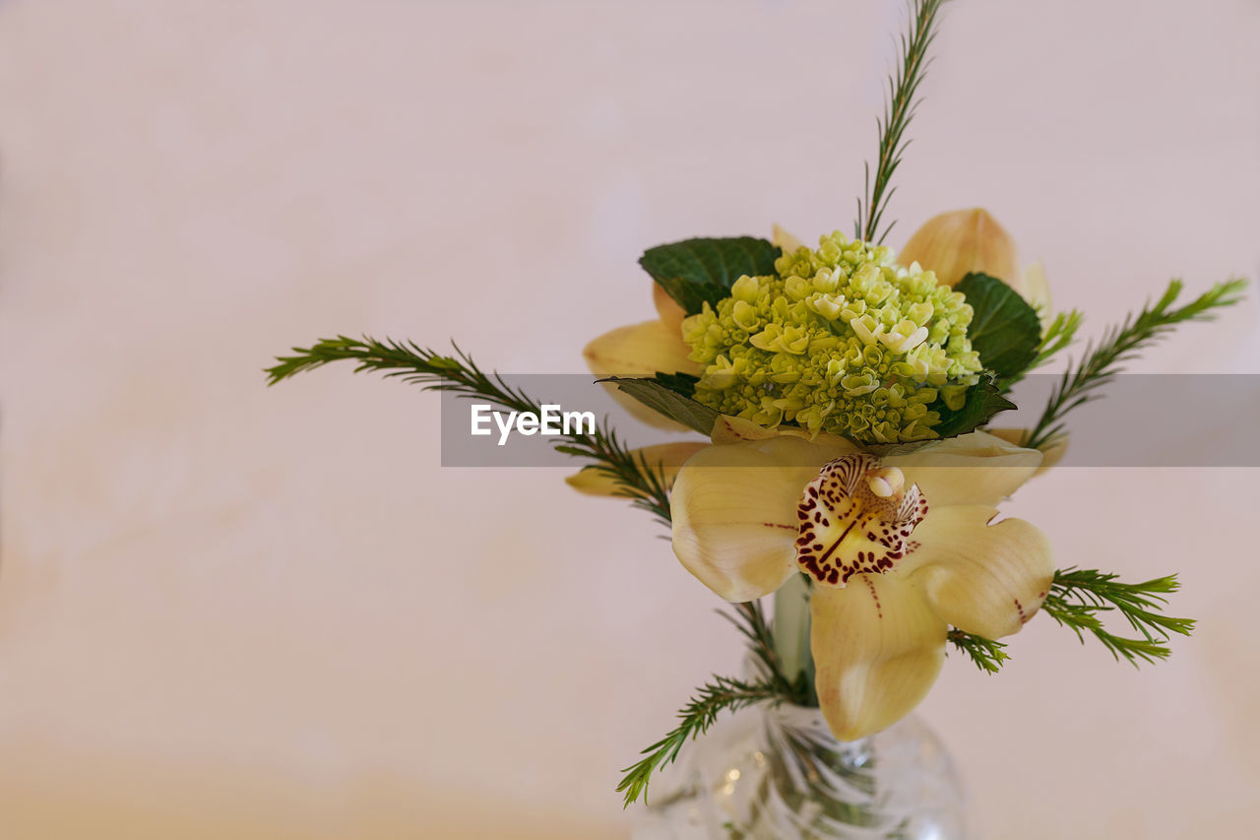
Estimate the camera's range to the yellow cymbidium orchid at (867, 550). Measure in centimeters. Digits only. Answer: 36.4
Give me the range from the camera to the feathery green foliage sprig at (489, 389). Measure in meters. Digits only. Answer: 0.380
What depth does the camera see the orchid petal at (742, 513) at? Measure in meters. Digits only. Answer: 0.365
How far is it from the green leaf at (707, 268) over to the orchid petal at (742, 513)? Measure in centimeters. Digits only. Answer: 7.4
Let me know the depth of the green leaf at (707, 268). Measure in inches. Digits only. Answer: 15.5
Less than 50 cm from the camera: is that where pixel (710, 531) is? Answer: Yes.
